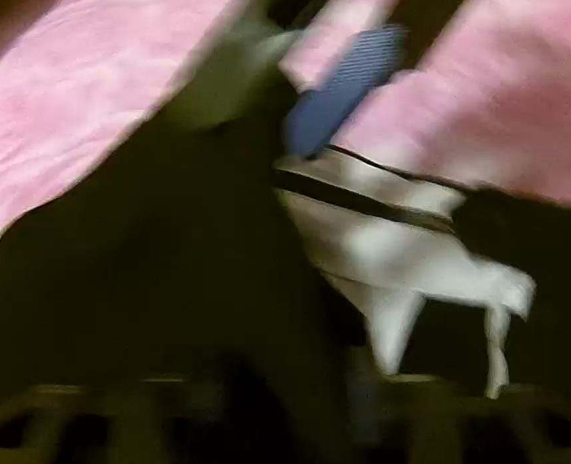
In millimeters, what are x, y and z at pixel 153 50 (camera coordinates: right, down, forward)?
(-95, -130, 330)

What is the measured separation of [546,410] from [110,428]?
0.085m

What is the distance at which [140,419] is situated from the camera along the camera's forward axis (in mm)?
85

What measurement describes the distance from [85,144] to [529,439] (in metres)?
0.292

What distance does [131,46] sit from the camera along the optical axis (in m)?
0.337

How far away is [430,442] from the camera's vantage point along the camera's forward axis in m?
0.075

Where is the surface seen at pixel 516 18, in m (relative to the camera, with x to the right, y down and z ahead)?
(0.163, -0.154, 0.304)

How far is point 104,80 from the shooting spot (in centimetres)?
32.0

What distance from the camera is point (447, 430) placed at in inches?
3.13

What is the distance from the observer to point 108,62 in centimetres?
33.1

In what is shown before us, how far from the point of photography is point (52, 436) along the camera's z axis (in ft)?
0.252

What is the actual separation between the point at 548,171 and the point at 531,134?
0.027 metres

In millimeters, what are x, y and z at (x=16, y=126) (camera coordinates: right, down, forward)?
(-193, -78, 314)

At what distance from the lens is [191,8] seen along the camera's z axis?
0.350 meters

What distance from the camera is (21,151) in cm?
29.9
